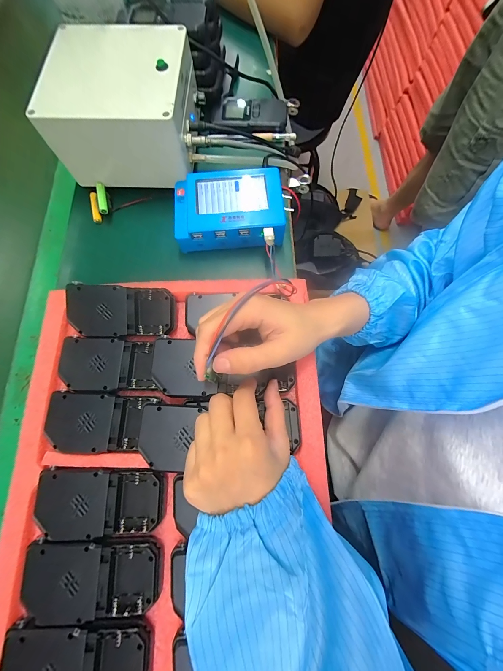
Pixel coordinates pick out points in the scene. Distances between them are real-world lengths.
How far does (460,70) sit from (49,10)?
2.707 ft

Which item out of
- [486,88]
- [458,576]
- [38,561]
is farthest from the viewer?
[486,88]

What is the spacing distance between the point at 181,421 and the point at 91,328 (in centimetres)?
15.0

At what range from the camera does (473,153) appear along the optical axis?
56.0cm

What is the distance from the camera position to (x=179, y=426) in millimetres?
244

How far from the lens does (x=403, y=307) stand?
28.8 cm

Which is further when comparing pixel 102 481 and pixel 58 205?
pixel 58 205

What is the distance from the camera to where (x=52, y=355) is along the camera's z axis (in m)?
0.287

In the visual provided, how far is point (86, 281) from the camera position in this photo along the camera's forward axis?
0.333m

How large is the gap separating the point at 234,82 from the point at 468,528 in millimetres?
618

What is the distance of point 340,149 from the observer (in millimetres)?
1299

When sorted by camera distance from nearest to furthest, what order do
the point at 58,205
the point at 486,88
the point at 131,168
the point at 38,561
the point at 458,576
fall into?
1. the point at 458,576
2. the point at 38,561
3. the point at 131,168
4. the point at 58,205
5. the point at 486,88

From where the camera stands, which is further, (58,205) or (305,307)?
(58,205)

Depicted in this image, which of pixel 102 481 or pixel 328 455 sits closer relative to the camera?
pixel 102 481

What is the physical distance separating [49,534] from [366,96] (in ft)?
6.229

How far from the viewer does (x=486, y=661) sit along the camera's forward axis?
0.158 metres

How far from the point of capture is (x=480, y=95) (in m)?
0.515

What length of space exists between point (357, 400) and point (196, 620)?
0.230 meters

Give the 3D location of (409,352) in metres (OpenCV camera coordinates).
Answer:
(0.155, 0.016, 0.255)

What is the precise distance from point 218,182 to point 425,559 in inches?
17.46

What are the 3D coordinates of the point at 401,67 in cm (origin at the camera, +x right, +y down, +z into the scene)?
(65.3, -117.1, 114.1)

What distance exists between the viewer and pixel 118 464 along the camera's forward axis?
255 millimetres

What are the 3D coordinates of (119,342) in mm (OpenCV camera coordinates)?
(-145, 7, 287)
